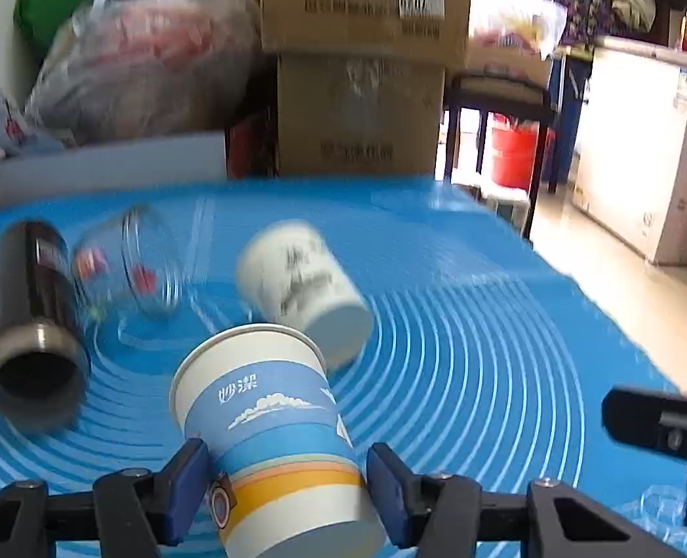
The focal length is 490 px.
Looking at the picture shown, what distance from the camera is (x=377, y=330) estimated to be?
13.44 inches

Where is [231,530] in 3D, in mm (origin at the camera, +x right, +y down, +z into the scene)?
(-29, 67, 116)

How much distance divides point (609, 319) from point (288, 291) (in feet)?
0.91

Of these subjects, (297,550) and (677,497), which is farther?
(677,497)

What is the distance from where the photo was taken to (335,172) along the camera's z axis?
2.400 feet

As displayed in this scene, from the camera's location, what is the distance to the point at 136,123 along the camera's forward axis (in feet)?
2.02

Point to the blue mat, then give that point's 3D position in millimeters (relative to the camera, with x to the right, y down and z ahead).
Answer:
[486, 366], at (95, 55, 310)

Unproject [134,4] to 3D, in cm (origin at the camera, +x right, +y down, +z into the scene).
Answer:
(-30.6, -43.9, 62.3)

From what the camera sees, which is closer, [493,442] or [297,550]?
[297,550]

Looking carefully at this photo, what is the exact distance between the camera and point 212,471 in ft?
0.42

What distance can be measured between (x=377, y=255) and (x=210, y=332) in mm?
183

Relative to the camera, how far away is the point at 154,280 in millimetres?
317

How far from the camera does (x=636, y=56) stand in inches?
63.66

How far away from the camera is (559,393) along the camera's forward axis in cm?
28.7

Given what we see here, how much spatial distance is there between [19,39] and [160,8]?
0.30m

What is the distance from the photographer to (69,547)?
0.17m

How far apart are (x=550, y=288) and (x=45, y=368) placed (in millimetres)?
402

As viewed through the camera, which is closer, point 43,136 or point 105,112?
point 43,136
